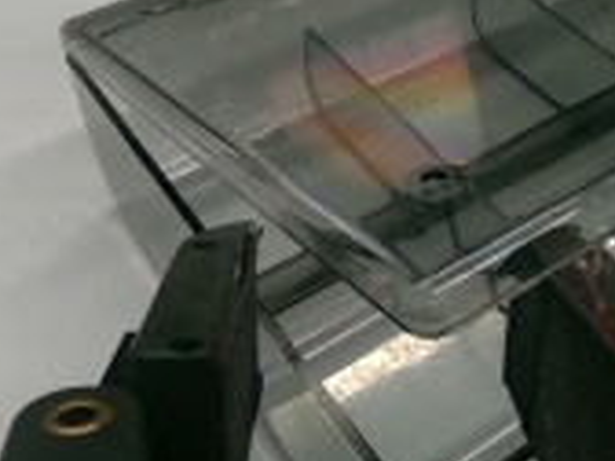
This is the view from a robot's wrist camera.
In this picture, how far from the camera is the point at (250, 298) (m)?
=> In this image, the depth of the point at (250, 298) is roughly 0.096 meters.
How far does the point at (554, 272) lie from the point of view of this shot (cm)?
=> Seen from the camera, the point at (554, 272) lies at a depth of 9.0 centimeters.
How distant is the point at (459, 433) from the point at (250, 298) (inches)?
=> The distance separating the point at (250, 298) and the point at (459, 433) is roughly 3.4 inches.
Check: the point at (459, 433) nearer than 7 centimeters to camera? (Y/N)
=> N
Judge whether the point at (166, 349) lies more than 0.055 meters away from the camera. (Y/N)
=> Y
